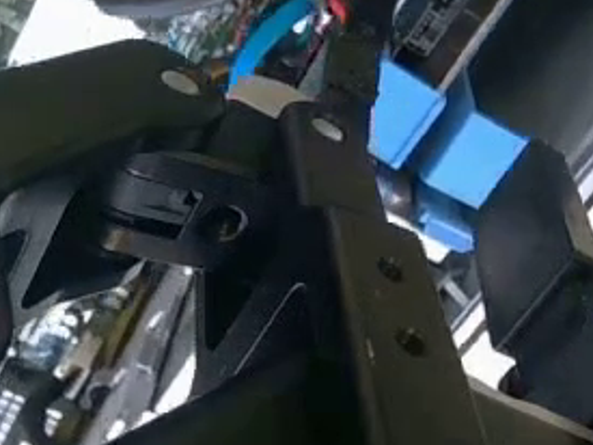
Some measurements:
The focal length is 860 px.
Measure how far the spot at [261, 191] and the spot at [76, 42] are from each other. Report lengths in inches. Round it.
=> Measured point to point, the spot at [261, 191] and the spot at [76, 42] are 11 in apart.
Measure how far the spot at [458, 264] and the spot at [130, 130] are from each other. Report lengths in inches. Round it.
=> Measured point to point, the spot at [458, 264] and the spot at [130, 130] are 8 in apart.
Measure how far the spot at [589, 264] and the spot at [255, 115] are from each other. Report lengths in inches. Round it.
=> Measured point to point, the spot at [589, 264] and the spot at [255, 115] are 2 in apart.
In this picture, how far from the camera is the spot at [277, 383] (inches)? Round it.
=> The spot at [277, 383] sits 3 in from the camera.
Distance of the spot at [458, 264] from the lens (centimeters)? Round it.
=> Looking through the camera, the spot at [458, 264] is about 28 cm away.
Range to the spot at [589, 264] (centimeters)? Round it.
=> Looking through the camera, the spot at [589, 264] is about 12 cm away.
